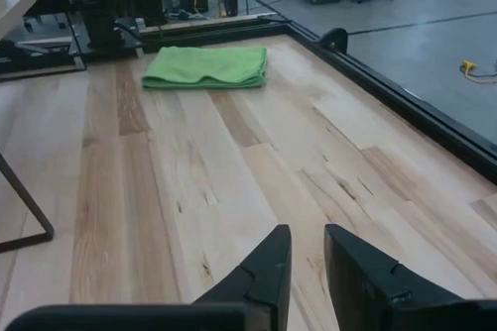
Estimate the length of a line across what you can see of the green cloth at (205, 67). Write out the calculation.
Actual size ≈ 19.1 cm
Edges: (148, 67), (265, 67)
Apparent size = 265 - 148 = 117 px
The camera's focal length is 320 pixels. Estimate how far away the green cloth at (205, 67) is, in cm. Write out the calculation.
Distance from the camera = focal length × actual size / apparent size = 320 × 19.1 / 117 = 52.2 cm
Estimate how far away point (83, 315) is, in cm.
3.5
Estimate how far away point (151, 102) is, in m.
0.473
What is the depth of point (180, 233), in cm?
28.8
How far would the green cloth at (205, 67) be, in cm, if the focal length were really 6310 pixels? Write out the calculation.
Distance from the camera = focal length × actual size / apparent size = 6310 × 19.1 / 117 = 1030.1 cm
